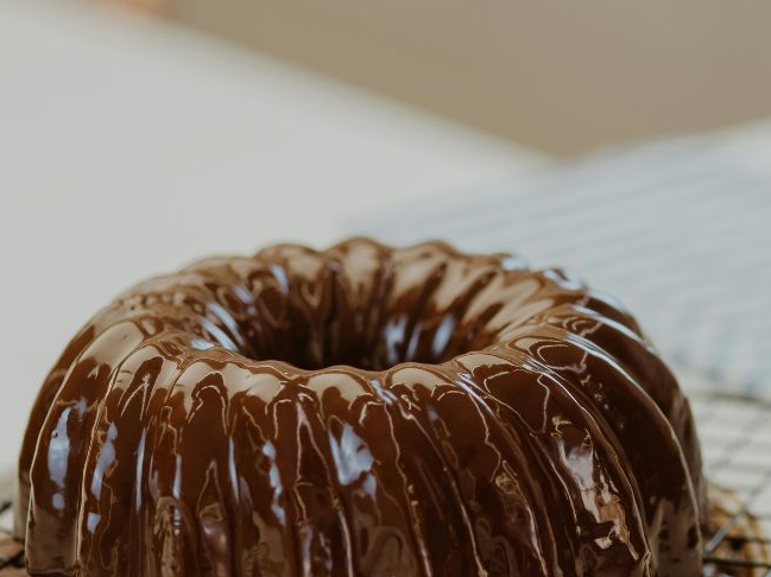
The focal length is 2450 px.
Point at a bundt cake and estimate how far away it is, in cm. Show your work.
Position in the image: (362, 456)
Opposite edges: (20, 456), (699, 462)
Apparent size = sqrt((699 - 20)**2 + (462 - 456)**2) = 679 px
Actual size ~ 22.1 cm
Depth = focal length * actual size / apparent size = 2450 * 22.1 / 679 = 79.7 cm
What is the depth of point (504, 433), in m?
0.80
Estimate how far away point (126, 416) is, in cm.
80.1
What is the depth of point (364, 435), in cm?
78.1
